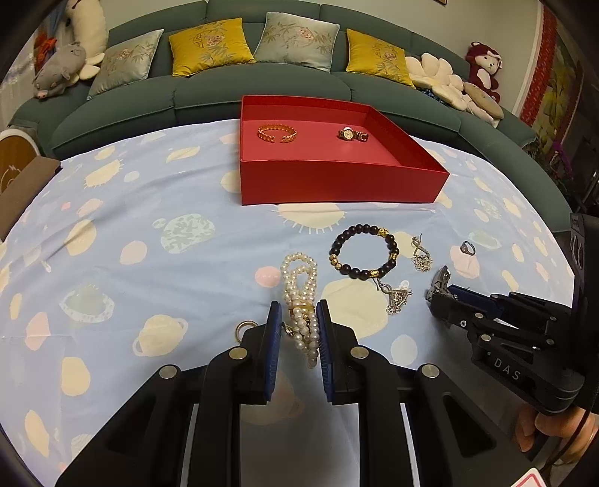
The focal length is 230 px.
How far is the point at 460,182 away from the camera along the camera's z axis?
0.328 meters

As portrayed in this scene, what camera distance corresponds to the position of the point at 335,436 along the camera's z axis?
106 mm

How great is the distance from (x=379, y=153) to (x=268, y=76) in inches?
27.91

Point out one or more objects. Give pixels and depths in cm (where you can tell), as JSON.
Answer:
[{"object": "pearl necklace", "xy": [300, 289]}, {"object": "brown box", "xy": [23, 187]}, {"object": "green sofa", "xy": [210, 94], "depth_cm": 65.7}, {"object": "red box", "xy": [337, 184], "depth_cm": 21.4}, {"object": "silver ring", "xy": [468, 247]}, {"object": "dark bead bracelet", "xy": [363, 249]}]

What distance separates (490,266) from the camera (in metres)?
0.210

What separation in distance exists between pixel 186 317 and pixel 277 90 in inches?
33.71

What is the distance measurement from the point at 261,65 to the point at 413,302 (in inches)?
44.76

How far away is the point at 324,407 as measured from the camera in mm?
118

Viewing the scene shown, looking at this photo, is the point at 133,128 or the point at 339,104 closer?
the point at 339,104

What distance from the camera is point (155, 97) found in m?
0.608

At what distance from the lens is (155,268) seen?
162 mm

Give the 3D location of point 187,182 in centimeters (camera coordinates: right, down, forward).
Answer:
(-12.7, -7.8, 23.1)

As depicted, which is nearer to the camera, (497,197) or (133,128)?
(497,197)

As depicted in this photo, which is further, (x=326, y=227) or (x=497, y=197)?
(x=497, y=197)

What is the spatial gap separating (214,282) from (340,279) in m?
0.096

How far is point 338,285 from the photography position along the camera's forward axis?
0.175m

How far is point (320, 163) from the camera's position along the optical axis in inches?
7.56

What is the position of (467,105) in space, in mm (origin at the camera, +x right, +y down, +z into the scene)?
(1230, -1078, 1124)
